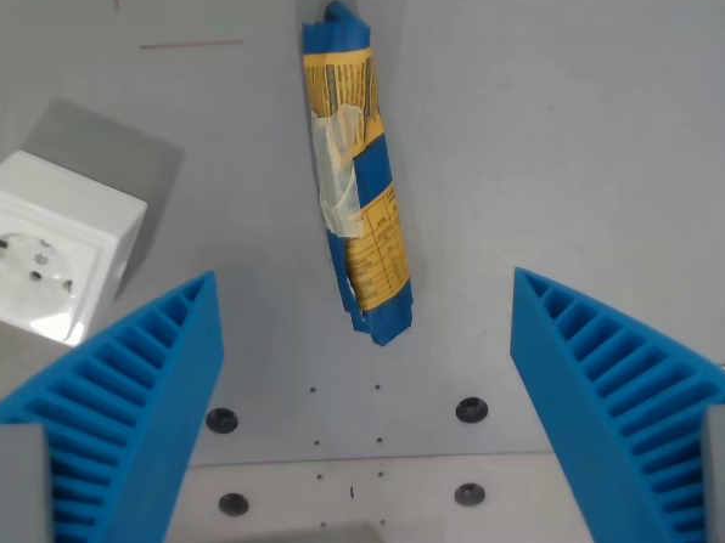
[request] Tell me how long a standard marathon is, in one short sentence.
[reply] A standard marathon is 42.195 kilometres long.
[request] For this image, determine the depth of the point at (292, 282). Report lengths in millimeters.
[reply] 378 mm, roughly.
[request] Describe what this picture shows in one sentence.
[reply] A blue and yellow wrapped packet lies on a grey surface between two ribbed blue gripper fingers, with a white box with a socket on the left.
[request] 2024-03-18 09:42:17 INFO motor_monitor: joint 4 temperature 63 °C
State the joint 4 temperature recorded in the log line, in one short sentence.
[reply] The joint 4 temperature was 63 °C.
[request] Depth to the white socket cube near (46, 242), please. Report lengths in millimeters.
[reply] I'd say 317 mm.
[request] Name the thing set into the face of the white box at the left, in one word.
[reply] Socket
